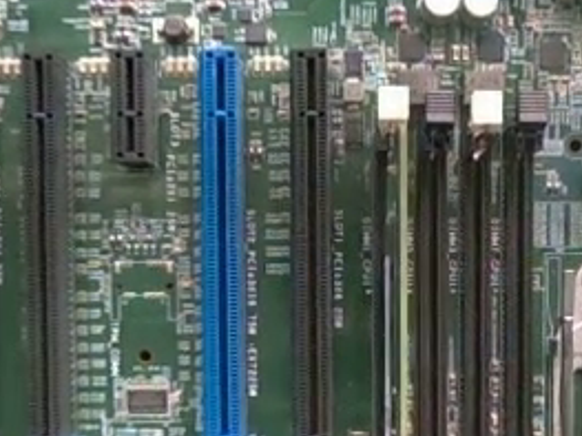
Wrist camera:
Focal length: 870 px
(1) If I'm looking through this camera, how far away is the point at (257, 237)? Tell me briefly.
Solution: The distance from the camera to the point at (257, 237) is 0.211 meters.
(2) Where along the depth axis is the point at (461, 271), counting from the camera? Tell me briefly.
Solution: The point at (461, 271) sits 0.207 meters from the camera.
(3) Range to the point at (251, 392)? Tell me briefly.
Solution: The camera is separated from the point at (251, 392) by 0.209 meters.
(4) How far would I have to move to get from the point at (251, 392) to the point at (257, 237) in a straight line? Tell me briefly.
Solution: Measured in 3D, the distance from the point at (251, 392) to the point at (257, 237) is 0.037 meters.
